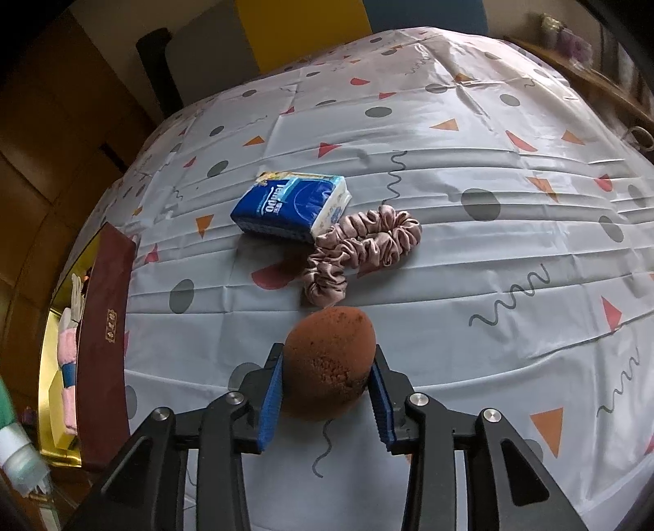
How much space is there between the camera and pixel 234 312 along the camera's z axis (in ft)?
0.54

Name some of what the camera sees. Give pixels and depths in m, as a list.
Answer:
- brown sponge [329,364]: 0.094 m
- blue tissue pack [285,208]: 0.157 m
- scrunchie [359,248]: 0.135 m

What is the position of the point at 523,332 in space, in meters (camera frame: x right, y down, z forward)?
(0.111, 0.027, 0.107)

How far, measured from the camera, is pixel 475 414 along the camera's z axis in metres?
0.10

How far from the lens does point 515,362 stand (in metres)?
0.10

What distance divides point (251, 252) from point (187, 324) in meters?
0.08

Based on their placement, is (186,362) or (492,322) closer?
(492,322)

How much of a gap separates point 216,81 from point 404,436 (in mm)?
1030

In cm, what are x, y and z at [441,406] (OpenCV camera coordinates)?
(4.0, 4.1, 7.2)

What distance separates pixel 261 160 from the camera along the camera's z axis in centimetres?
24.0

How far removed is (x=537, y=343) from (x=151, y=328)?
0.932ft

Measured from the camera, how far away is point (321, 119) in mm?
252

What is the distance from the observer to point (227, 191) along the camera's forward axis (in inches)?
9.12

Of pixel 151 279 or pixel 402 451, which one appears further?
pixel 151 279

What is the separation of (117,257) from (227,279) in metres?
0.17

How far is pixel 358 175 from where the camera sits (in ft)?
0.62

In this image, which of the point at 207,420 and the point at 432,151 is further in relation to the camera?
the point at 432,151

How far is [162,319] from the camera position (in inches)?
7.14
